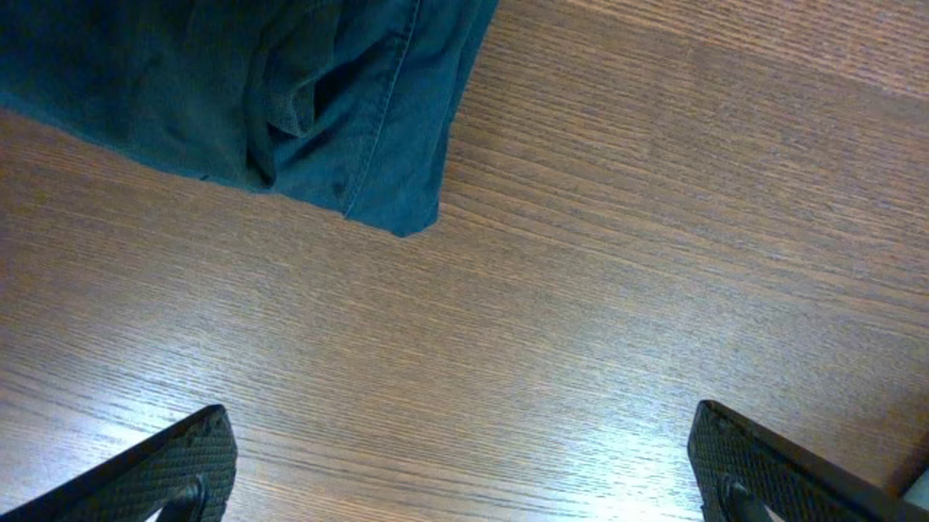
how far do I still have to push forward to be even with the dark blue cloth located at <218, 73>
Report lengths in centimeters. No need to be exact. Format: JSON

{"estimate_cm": 9}

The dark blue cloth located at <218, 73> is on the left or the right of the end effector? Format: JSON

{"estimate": "left"}

